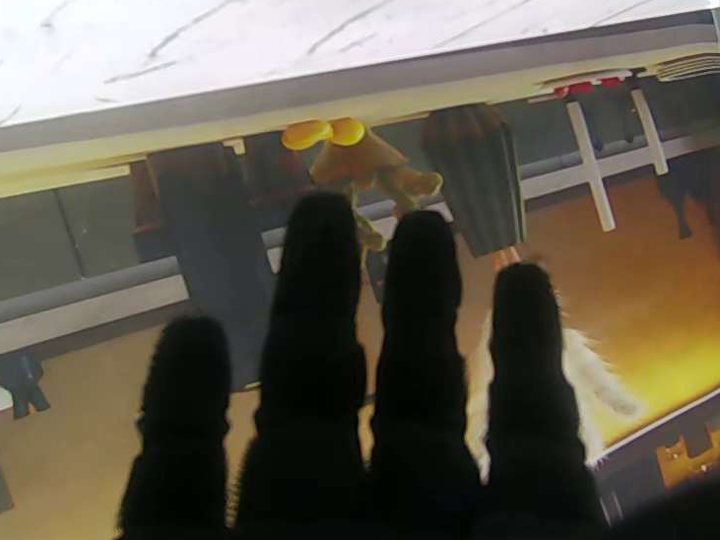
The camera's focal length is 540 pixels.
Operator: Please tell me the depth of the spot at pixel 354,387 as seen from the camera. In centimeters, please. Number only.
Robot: 10.2
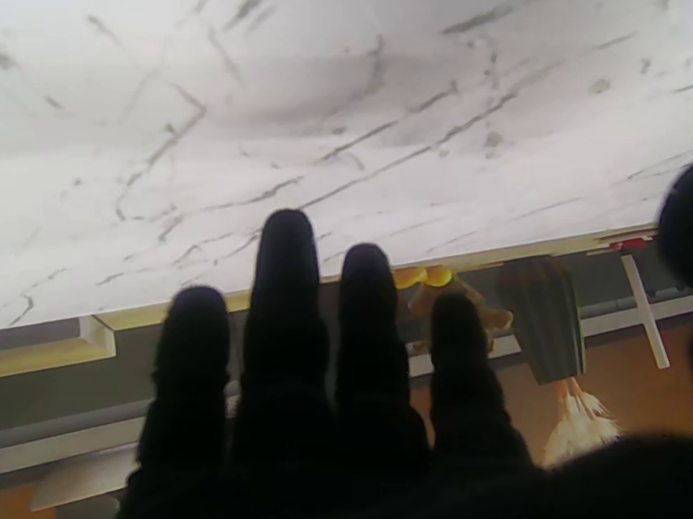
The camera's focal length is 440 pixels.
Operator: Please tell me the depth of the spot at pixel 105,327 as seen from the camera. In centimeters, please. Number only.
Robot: 56.6
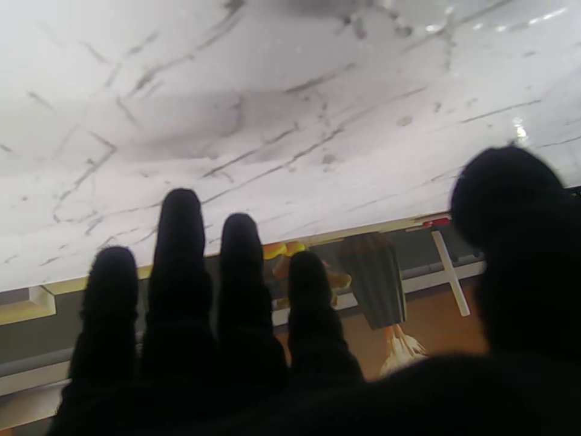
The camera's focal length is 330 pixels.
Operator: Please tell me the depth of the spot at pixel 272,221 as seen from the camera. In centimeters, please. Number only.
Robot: 28.1
